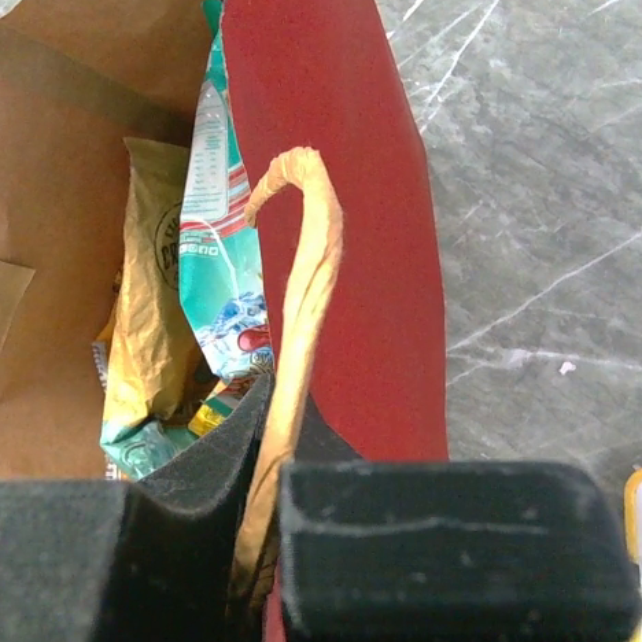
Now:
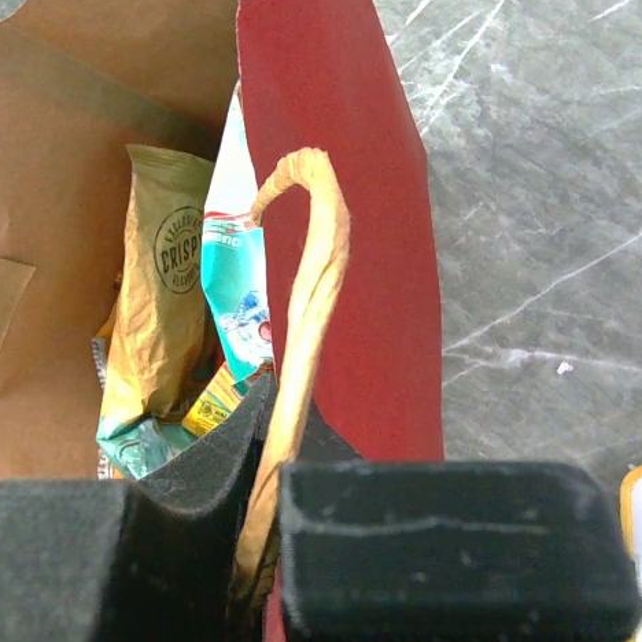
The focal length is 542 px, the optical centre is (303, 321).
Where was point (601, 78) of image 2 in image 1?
[602, 72]
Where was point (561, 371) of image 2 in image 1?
[564, 370]
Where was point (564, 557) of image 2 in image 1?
on the gripper
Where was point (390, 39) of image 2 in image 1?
[388, 35]
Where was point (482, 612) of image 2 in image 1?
on the gripper
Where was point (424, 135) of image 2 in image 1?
[423, 132]
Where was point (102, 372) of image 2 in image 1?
[103, 376]
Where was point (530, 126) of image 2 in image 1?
[530, 123]
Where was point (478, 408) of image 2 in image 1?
[479, 408]
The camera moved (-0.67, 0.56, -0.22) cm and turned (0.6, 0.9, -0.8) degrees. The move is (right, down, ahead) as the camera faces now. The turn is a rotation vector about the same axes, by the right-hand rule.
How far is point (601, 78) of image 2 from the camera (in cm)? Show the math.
In image 1: (602, 72)
Lens distortion: small
With the camera's turn undone = (602, 72) rotated by (-0.6, -0.9, 0.8) degrees = (593, 85)
Parallax in x = 593 - 601 = -8 px, too small to triangulate
Estimated depth ≈ 37.3 cm
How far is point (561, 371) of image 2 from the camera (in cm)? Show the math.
In image 1: (564, 370)
Lens distortion: small
With the camera's turn undone = (564, 370) rotated by (-0.6, -0.9, 0.8) degrees = (553, 379)
Parallax in x = 553 - 561 = -8 px, too small to triangulate
Estimated depth ≈ 36.6 cm
